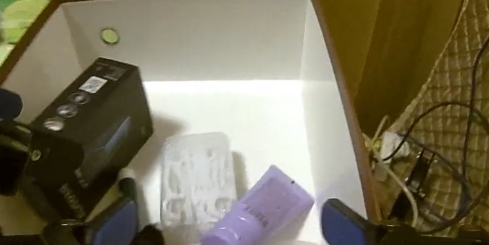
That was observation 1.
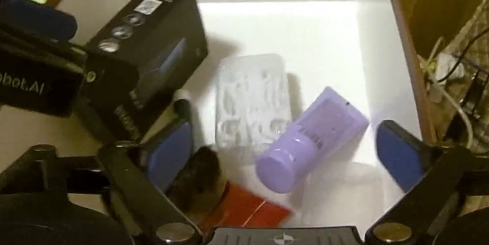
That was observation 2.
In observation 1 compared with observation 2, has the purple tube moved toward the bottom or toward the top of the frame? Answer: Toward the bottom
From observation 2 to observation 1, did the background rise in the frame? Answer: No
